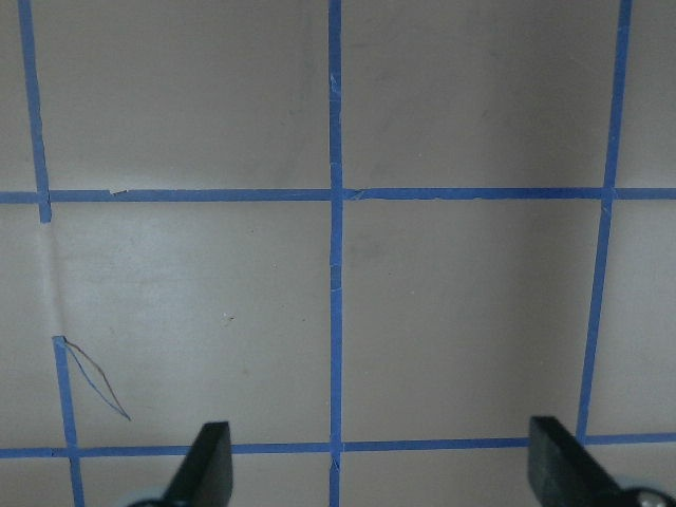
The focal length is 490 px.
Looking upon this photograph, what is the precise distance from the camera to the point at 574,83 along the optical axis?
0.409m

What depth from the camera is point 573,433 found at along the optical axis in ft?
1.558

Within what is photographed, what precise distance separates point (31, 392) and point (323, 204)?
31.6 cm

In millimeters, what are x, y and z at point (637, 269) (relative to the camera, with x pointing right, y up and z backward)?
(269, -15, -444)

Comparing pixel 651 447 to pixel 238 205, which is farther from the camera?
pixel 651 447

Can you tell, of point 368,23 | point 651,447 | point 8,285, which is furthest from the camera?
point 651,447

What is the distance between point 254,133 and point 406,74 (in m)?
0.134

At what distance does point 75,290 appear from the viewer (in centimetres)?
42.7

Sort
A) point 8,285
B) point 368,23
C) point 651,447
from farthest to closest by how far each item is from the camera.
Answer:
point 651,447 → point 8,285 → point 368,23

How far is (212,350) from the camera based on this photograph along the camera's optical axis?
0.443 m

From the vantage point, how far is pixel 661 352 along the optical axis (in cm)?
46.2

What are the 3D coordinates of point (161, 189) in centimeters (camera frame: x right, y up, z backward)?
(-15.0, 5.4, -41.3)

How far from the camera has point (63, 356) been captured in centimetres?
43.8

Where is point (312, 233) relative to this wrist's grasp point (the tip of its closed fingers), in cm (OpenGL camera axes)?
(-3.6, 7.5, -26.5)

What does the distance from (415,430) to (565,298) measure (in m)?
0.186

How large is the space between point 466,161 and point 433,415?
9.35 inches

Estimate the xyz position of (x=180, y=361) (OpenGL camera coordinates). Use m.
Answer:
(-0.145, -0.098, -0.444)

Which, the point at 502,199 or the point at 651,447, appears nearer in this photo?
the point at 502,199

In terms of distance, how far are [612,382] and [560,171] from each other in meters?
0.210

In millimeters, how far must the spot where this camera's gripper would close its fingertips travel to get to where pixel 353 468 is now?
347

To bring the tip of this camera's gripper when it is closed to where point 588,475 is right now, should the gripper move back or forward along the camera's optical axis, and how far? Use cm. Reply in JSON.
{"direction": "back", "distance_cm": 4.9}

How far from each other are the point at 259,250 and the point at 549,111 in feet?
0.896

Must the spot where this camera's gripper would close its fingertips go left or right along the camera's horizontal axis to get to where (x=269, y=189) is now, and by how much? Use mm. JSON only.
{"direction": "left", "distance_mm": 71}

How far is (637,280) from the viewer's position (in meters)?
0.447

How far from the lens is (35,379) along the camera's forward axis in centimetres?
44.2

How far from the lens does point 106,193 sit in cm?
41.1
